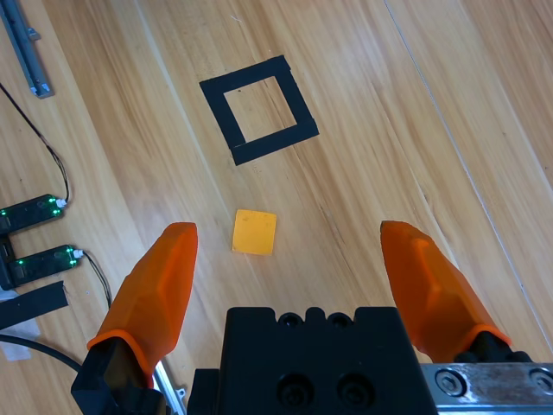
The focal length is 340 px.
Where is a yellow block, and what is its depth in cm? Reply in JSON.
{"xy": [254, 226], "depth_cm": 32.4}
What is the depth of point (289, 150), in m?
0.377
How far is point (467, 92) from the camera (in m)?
0.424
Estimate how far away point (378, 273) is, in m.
0.377
